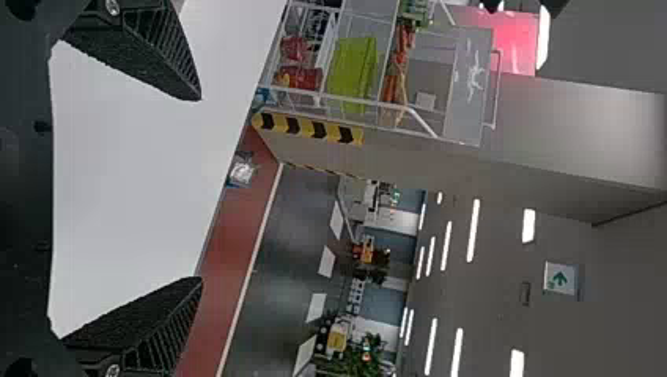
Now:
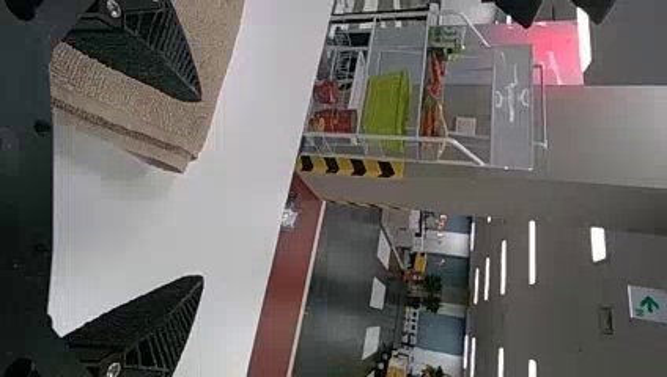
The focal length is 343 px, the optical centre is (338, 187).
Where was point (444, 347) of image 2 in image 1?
[384, 318]
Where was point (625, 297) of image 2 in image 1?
[542, 272]
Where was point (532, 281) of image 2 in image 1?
[469, 259]
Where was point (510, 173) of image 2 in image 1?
[459, 149]
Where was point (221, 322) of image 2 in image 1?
[175, 216]
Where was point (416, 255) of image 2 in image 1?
[367, 229]
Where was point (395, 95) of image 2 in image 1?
[361, 58]
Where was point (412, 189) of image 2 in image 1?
[369, 158]
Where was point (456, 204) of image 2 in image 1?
[409, 177]
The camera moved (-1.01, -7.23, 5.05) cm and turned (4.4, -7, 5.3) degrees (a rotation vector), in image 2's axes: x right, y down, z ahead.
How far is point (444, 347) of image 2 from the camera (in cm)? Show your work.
In image 1: (384, 318)
Lens distortion: small
Without the rotation = (384, 318) rotated by (-4.4, 7, -5.3) degrees = (444, 346)
Shift in y = 346 − 347 = -1 px, too small to triangulate
Estimated depth ≈ 1251.2 cm
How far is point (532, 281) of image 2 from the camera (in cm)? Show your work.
In image 1: (469, 259)
Lens distortion: small
Without the rotation = (469, 259) rotated by (-4.4, 7, -5.3) degrees = (531, 277)
Shift in y = 277 − 281 = -4 px, too small to triangulate
Estimated depth ≈ 561.1 cm
